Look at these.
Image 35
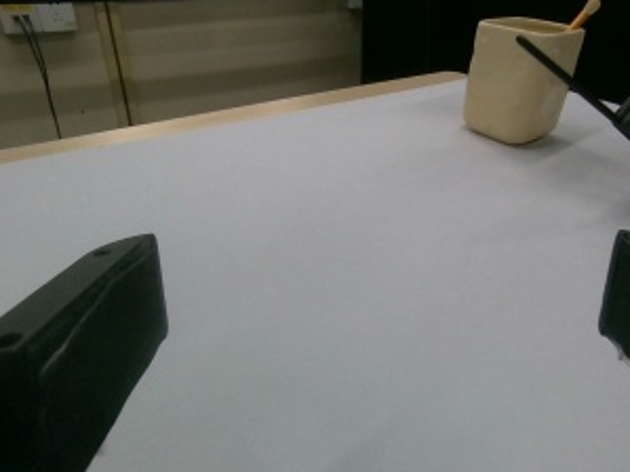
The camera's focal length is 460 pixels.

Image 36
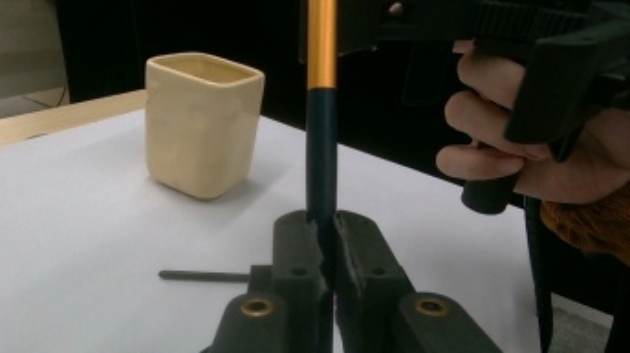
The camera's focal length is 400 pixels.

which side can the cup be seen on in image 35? right
